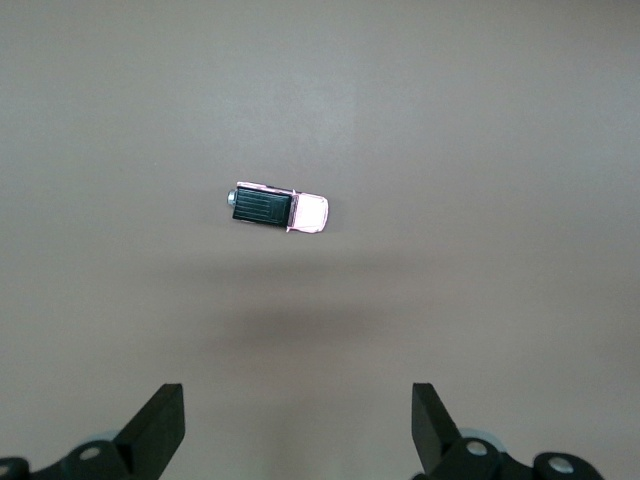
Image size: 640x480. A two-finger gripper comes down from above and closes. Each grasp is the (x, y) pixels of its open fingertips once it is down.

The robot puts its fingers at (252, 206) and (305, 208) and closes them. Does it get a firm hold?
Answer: No

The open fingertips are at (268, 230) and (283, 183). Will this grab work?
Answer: Yes

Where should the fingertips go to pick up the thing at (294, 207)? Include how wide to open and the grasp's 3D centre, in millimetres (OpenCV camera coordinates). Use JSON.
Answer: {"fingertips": [[274, 232], [283, 181]], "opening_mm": 69, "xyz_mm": [-58, -49, 513]}

